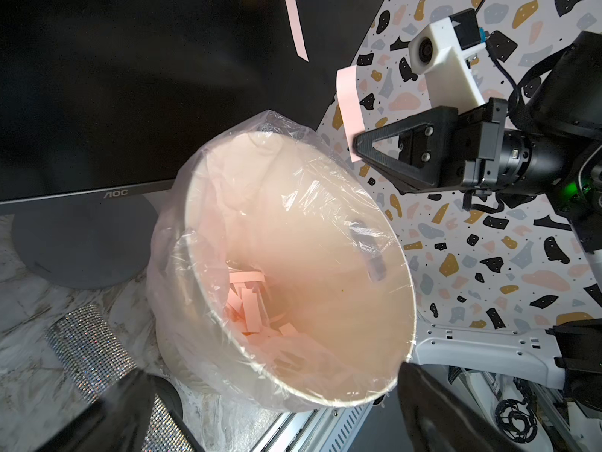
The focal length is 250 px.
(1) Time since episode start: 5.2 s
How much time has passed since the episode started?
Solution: 5.2 s
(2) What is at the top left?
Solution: It is a black AOC monitor.
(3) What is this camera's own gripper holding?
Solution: Nothing can be seen held between the blurry dark fingers at the bottom edge.
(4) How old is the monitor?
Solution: The photo can't show how old the monitor is.
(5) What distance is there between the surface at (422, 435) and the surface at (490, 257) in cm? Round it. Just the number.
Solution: 73
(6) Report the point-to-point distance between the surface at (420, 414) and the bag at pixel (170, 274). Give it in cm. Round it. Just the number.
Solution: 15
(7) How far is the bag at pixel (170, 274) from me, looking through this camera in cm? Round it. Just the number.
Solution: 16
